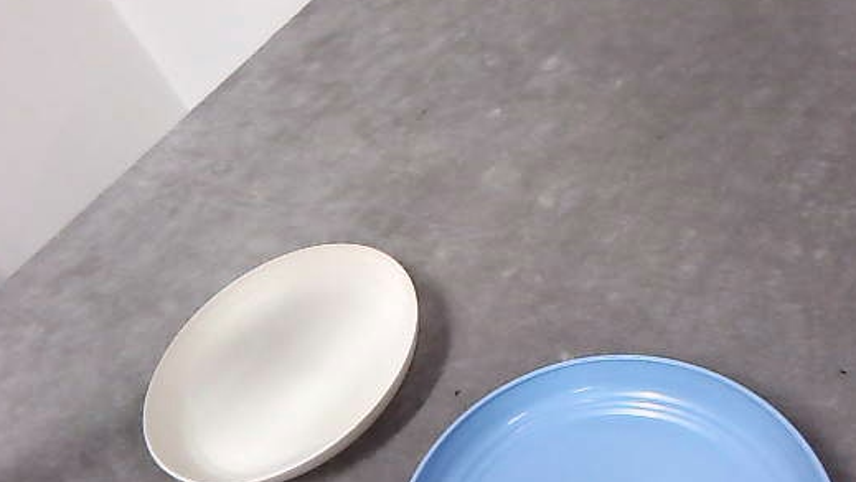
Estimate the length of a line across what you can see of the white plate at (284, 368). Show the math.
Real size ~ 19.5 cm
Opposite edges: (154, 454), (412, 282)
Apparent size = sqrt((412 - 154)**2 + (454 - 282)**2) = 310 px
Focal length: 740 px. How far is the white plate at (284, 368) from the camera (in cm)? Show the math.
Depth = focal length * real size / apparent size = 740 * 19.5 / 310 = 46.5 cm
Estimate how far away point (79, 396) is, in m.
0.580
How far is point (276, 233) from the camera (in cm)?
62.3
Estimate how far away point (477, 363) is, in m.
0.452
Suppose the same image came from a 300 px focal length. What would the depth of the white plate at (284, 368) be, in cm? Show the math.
Depth = focal length * real size / apparent size = 300 * 19.5 / 310 = 18.9 cm
